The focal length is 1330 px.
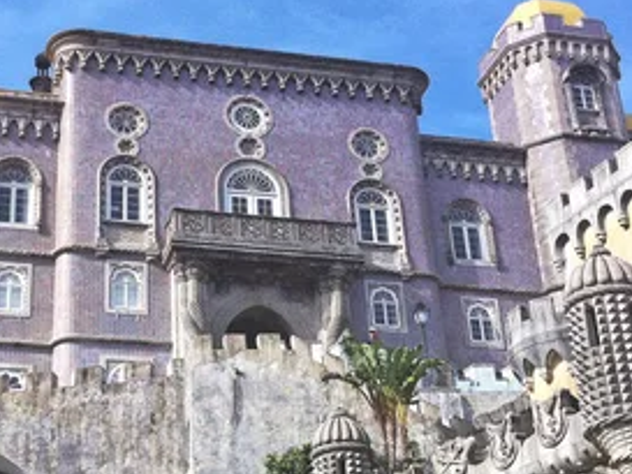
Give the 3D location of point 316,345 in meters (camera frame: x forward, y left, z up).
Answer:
(34.32, 0.01, -2.80)

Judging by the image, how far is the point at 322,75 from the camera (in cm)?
4337

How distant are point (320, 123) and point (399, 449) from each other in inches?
630

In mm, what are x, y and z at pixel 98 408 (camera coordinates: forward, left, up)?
(30433, 5032, -3971)

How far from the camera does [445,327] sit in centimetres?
4132

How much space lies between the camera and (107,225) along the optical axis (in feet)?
127

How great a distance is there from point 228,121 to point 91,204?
5.57 meters

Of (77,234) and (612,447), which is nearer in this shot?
(612,447)

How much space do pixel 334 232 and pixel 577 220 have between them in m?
6.91

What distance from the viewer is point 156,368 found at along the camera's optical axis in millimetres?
31527

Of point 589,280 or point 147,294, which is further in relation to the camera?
point 147,294

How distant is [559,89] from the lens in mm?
45511

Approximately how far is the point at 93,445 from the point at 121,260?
30.7ft

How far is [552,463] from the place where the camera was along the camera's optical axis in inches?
794

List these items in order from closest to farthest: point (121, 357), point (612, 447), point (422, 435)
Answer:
point (612, 447)
point (422, 435)
point (121, 357)

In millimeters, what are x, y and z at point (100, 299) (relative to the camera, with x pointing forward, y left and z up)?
(37612, 6156, -1794)

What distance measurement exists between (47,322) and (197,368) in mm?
8659

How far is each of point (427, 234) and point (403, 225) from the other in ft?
2.97

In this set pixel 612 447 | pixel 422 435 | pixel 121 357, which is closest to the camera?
pixel 612 447

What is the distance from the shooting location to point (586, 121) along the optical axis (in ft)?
149

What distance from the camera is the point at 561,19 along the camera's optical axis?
47177 mm

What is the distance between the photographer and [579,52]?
152 ft

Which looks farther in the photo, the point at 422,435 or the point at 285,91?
the point at 285,91
